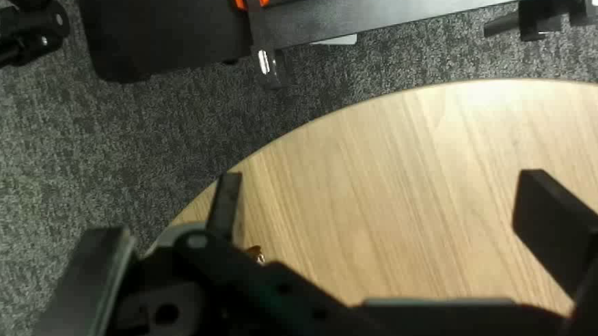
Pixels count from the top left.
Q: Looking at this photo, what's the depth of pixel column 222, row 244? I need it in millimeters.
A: Roughly 114 millimeters.
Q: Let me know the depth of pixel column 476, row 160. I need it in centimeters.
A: Its depth is about 48.9 centimeters.
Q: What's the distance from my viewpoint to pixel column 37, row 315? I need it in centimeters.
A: Depth: 136.3 centimeters.
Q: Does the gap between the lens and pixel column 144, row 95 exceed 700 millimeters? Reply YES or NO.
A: YES
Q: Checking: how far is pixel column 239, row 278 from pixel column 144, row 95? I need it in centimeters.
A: Best guess: 122.3 centimeters.
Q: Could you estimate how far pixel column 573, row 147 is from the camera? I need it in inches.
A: The depth is 19.0 inches.
